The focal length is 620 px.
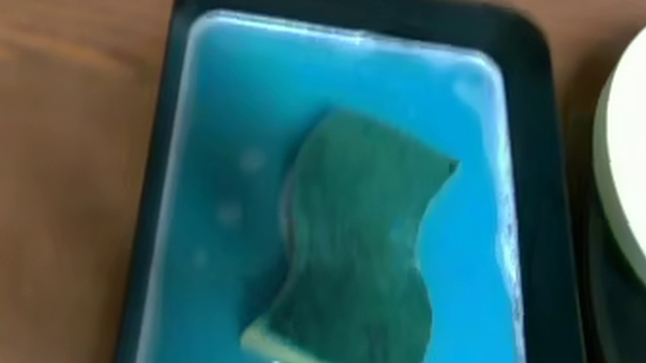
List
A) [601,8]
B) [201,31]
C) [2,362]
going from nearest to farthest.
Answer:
[2,362]
[201,31]
[601,8]

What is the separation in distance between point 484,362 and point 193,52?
205 millimetres

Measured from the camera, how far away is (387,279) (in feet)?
0.880

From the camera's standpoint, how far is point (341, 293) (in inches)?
10.29

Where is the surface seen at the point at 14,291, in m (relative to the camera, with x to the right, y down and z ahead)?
(-0.135, 0.048, 0.255)

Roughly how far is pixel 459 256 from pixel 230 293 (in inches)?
4.44

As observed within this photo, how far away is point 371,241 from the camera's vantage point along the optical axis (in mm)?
275

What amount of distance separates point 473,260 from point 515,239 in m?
0.026

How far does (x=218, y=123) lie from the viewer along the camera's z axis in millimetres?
306

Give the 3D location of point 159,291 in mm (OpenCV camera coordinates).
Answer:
(-73, 49, 266)

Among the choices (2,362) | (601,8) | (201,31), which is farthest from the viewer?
(601,8)

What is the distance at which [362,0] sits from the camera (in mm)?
326

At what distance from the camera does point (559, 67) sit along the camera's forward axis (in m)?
0.380

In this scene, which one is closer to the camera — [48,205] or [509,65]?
[48,205]

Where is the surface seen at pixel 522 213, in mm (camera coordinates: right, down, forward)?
(97, 16, 321)

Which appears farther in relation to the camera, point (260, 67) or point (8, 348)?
point (260, 67)

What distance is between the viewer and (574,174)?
13.69 inches

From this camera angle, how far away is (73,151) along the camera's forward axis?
28.7 cm

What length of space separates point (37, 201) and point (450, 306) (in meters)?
0.198

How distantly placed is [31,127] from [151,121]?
5.8 centimetres

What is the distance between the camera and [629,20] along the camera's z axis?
1.343 ft

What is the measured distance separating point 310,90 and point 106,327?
0.156 metres

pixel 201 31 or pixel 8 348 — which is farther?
pixel 201 31
